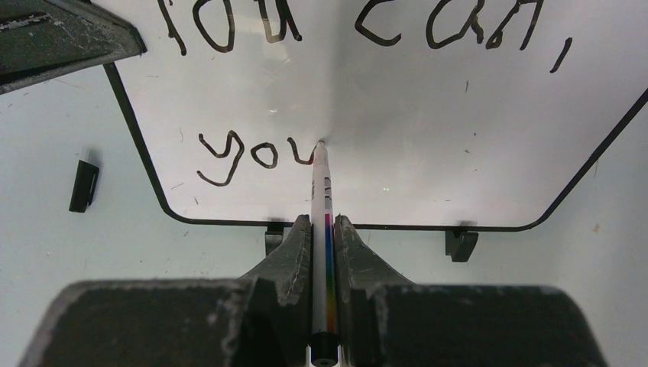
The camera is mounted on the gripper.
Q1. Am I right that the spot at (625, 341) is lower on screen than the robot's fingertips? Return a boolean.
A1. True

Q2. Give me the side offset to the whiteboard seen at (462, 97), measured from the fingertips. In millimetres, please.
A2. right by 76

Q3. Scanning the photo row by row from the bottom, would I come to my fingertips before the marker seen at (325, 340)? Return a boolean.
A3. False

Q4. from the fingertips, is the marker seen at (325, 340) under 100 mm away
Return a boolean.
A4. True

